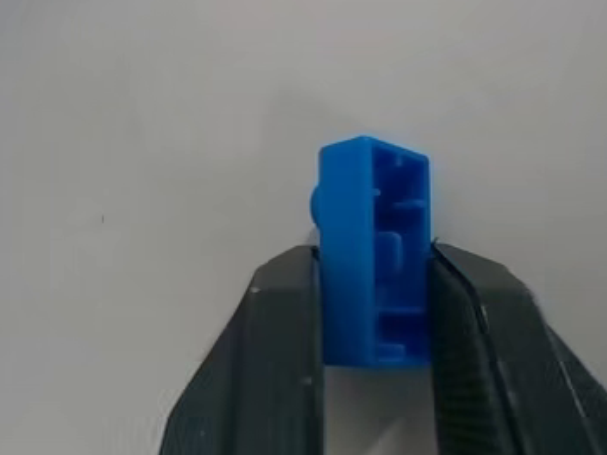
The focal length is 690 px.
Prompt: What's the camera's distance to point 146,230, in centimeters? Answer in JSON.
Response: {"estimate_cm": 12.0}

Prompt: If I'm looking through this camera, how far away is the small blue block at pixel 377,224, in centimeters? Answer in JSON.
Response: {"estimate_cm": 10.1}

Prompt: How far do you reckon the small blue block at pixel 377,224 is from point 146,230, in centimeters? Answer in JSON.
Response: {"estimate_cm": 4.3}

Prompt: Range to point 294,135, in centimeters? Answer in JSON.
Response: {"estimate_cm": 11.4}

Prompt: How far do you reckon point 279,282 is from point 211,106, in centimeters? Answer in JSON.
Response: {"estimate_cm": 5.2}

Prompt: quick check: point 279,282 or point 211,106 closer to cam? Answer in JSON.
Response: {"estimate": "point 279,282"}

